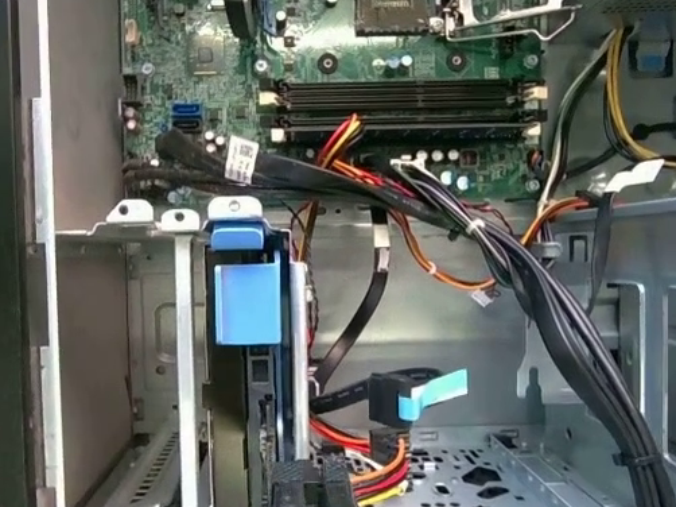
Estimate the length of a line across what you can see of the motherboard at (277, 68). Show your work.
True size ≈ 24.3 cm
Endpoints: (123, 68), (540, 68)
Apparent size = 540 − 123 = 417 px
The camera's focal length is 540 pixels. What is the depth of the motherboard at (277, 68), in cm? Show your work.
Distance from the camera = focal length × true size ÷ apparent size = 540 × 24.3 ÷ 417 = 31.5 cm
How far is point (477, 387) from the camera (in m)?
0.332
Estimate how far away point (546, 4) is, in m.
0.288
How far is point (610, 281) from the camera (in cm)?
24.7
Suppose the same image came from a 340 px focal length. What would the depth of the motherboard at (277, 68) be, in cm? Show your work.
Distance from the camera = focal length × true size ÷ apparent size = 340 × 24.3 ÷ 417 = 19.8 cm
